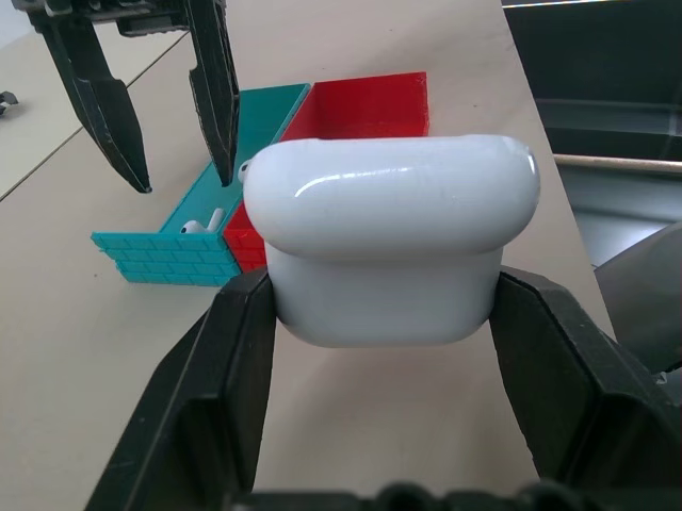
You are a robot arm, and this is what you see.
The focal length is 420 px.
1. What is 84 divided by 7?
12
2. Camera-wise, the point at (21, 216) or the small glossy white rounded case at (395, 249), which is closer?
The small glossy white rounded case at (395, 249)
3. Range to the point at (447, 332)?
9.1 cm
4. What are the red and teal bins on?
They are on a plain, light beige tabletop.
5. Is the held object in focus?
Yes, fairly sharp
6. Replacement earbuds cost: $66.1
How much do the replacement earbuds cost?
The replacement earbuds cost $66.1.
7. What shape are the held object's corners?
The corners are smoothly rounded.
